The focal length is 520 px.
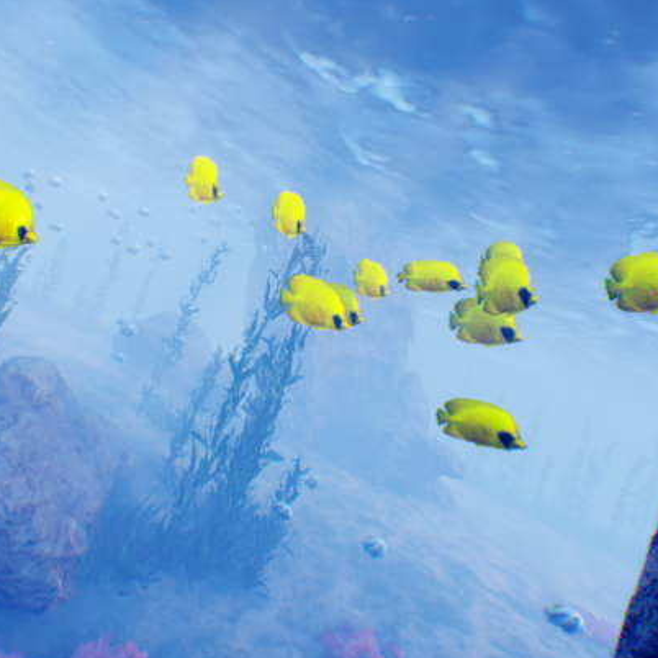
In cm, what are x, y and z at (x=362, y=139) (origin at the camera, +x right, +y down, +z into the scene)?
(120, -713, 1906)

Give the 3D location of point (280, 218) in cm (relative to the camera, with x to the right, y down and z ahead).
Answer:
(-55, -126, 572)

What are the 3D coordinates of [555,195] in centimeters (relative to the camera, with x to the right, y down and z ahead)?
(758, -463, 1811)

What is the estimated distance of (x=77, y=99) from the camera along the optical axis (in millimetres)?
26712

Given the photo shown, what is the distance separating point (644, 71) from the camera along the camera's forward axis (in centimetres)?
1098

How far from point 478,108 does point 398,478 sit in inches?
714

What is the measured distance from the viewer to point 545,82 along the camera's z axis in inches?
486

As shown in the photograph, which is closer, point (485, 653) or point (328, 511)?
point (485, 653)

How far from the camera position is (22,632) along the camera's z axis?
9336 mm

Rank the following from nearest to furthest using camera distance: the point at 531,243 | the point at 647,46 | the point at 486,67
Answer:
1. the point at 647,46
2. the point at 486,67
3. the point at 531,243

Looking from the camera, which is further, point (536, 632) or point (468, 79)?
point (536, 632)

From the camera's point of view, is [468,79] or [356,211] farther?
[356,211]

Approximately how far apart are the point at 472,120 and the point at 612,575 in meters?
25.9

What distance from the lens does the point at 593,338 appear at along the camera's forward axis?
123ft

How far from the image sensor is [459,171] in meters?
18.8

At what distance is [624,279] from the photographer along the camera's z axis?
4.30m

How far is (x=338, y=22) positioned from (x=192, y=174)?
30.5 feet

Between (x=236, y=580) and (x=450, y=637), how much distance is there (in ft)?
17.5

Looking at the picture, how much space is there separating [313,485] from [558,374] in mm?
51304

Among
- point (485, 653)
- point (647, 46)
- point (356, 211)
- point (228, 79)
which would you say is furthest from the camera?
point (356, 211)

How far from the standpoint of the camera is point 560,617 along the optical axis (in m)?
10.4

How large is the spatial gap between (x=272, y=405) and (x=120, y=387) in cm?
1288

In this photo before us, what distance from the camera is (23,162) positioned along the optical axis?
60907mm
